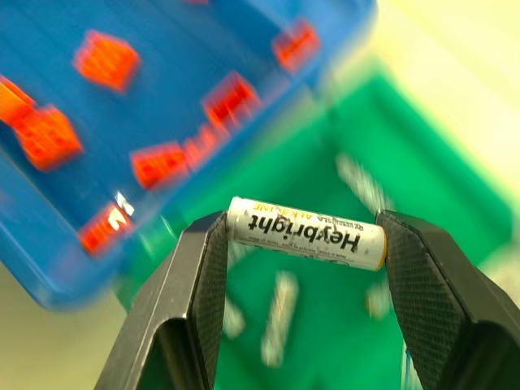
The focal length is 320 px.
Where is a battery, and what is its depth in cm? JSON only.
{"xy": [257, 223], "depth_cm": 9.7}
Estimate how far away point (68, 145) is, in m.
0.206
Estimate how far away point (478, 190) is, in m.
0.165
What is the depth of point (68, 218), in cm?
19.4
